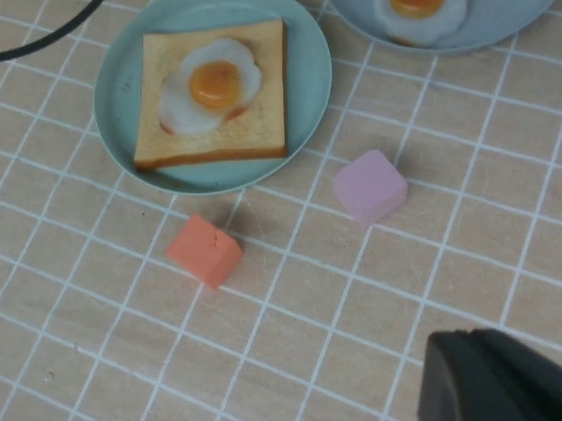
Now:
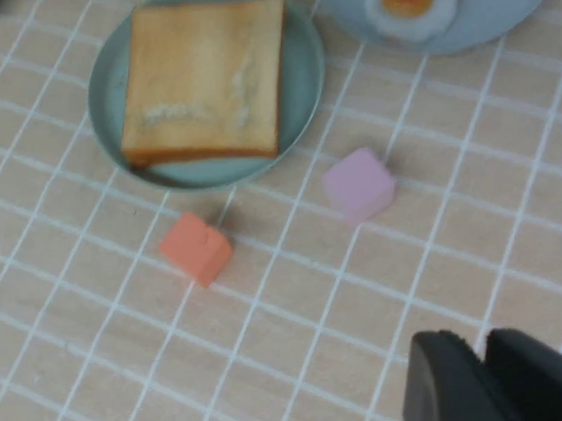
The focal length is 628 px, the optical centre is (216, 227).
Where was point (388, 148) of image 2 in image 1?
[399, 150]
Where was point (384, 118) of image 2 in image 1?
[395, 119]
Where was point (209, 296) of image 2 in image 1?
[219, 298]
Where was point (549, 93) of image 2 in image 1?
out of view
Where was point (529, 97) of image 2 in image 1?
[542, 97]
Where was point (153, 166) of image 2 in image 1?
[161, 169]
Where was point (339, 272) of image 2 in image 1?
[351, 274]
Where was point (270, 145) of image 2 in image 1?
[278, 147]
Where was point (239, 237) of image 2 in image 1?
[248, 239]
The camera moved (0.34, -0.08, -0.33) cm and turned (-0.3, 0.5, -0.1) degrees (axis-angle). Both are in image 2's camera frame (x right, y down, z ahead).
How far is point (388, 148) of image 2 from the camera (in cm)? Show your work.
In image 1: (399, 150)
Lens distortion: small
With the camera's turn undone = (399, 150) rotated by (0.3, -0.5, 0.1) degrees = (393, 147)
Shift in x = 393 - 388 = 5 px, too small to triangulate
Estimated depth ≈ 47.5 cm
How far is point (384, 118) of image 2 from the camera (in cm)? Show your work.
In image 1: (395, 119)
Lens distortion: small
With the camera's turn undone = (395, 119) rotated by (0.3, -0.5, 0.1) degrees = (389, 116)
Shift in x = 389 - 384 = 5 px, too small to triangulate
Estimated depth ≈ 48.5 cm
